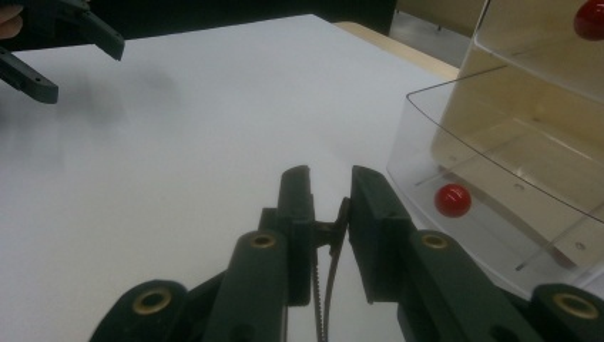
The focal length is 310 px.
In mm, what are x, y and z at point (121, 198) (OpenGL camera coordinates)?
(-135, -21, -231)

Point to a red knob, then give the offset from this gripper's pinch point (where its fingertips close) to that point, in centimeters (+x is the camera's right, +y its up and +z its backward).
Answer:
[453, 200], offset (6.3, -0.7, -3.2)

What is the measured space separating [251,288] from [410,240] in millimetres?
37

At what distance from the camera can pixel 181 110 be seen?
0.323 meters

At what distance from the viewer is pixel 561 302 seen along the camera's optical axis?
0.055 meters

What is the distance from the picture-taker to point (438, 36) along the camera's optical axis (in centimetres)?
219.1

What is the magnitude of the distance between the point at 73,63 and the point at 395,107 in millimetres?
401

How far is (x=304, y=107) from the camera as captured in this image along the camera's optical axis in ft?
1.098

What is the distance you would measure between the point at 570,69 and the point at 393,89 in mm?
239

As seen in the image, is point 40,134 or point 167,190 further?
point 40,134

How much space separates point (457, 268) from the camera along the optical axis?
2.37 inches

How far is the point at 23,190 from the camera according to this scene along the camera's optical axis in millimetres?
234

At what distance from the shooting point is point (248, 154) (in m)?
0.274

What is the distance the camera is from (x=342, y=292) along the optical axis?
18.4 cm

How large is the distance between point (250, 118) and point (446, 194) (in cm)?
21.7

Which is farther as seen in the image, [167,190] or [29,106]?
[29,106]

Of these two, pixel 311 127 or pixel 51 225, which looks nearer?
pixel 51 225

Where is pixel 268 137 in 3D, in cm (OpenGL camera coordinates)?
(-3.1, 3.1, -29.3)
